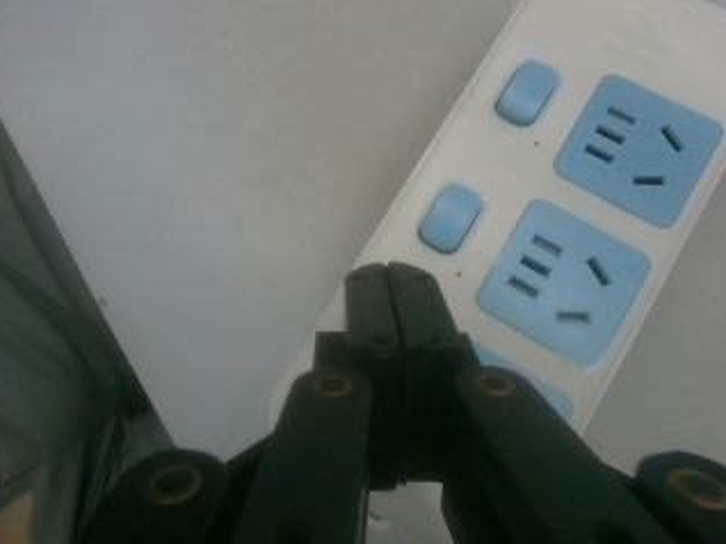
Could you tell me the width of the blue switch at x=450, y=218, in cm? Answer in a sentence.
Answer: To grasp the blue switch at x=450, y=218, the gripper must open about 1.2cm.
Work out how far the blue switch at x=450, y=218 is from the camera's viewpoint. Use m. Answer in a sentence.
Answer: The z-distance from the camera to the blue switch at x=450, y=218 is 0.130m.
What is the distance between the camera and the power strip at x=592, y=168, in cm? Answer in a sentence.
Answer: Looking through the camera, the power strip at x=592, y=168 is about 13.1cm away.
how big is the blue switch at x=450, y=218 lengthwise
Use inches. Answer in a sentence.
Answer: The span of the blue switch at x=450, y=218 along its longest direction is 0.7in.
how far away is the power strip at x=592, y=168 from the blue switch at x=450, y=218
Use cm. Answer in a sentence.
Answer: The blue switch at x=450, y=218 and the power strip at x=592, y=168 sit about 4.0cm from each other.
